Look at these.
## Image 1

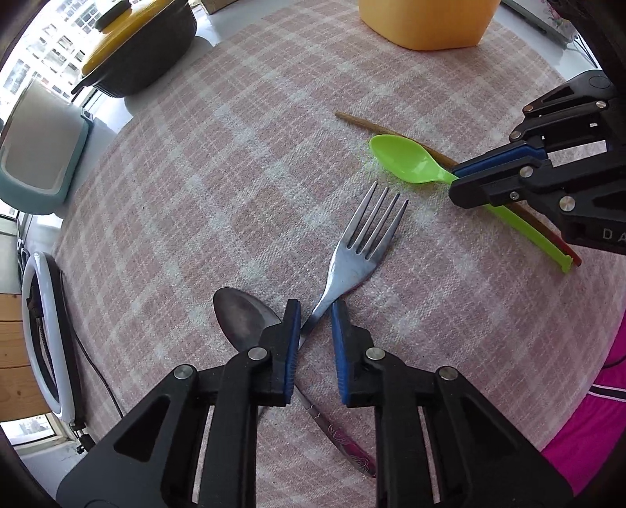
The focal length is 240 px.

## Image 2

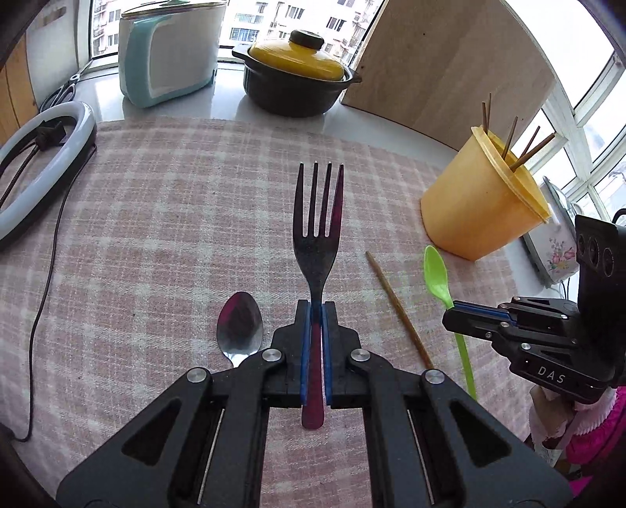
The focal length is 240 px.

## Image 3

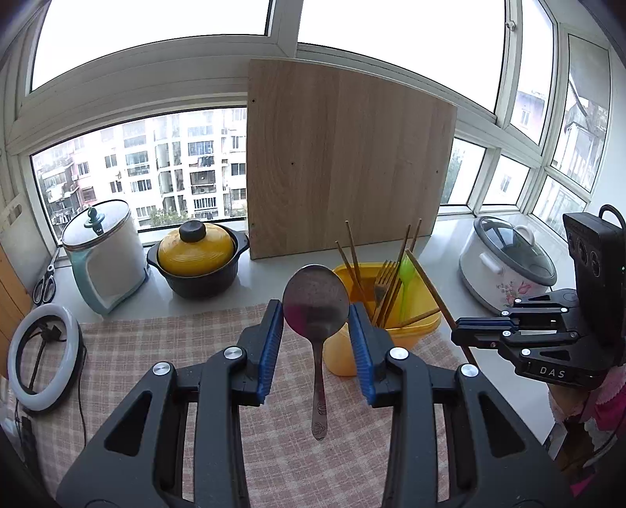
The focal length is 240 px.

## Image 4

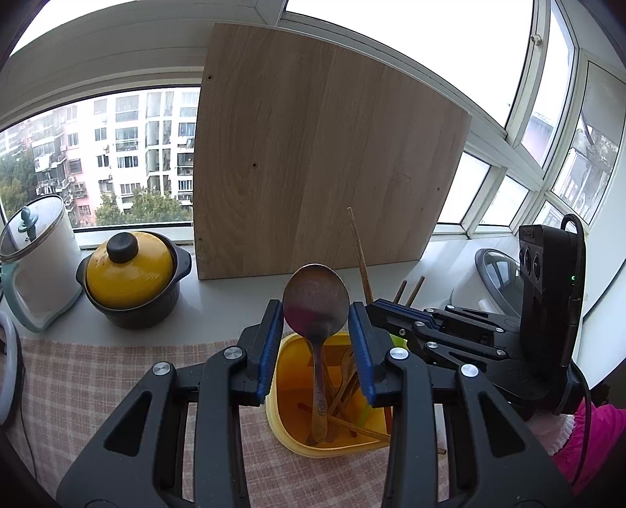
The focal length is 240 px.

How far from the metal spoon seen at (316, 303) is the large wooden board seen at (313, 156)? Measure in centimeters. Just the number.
28.8

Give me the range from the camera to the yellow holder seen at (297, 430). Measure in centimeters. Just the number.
24.0

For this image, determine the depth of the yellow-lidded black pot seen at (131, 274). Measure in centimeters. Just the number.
24.9

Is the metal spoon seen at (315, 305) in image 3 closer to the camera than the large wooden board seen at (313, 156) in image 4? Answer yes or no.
Yes

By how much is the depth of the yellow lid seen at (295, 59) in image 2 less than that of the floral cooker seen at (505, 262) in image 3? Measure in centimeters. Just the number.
13.7

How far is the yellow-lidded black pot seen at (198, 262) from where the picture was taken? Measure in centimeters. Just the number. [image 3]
36.4

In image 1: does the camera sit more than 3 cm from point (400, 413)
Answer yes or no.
Yes

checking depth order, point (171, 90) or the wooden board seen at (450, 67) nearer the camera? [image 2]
point (171, 90)

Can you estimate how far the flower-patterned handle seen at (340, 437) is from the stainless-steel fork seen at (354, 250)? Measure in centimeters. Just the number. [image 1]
11.7

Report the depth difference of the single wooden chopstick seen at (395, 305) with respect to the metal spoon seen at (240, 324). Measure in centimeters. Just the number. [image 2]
5.9

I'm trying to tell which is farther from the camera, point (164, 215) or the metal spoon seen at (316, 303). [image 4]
point (164, 215)

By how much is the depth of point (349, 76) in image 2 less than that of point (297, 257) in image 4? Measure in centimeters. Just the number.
15.5

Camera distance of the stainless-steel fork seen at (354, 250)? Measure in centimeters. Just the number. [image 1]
12.9

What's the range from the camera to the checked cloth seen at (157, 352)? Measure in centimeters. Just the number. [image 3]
30.0

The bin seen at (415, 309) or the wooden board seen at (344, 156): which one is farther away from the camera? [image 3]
wooden board

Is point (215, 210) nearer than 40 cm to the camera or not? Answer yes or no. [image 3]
No

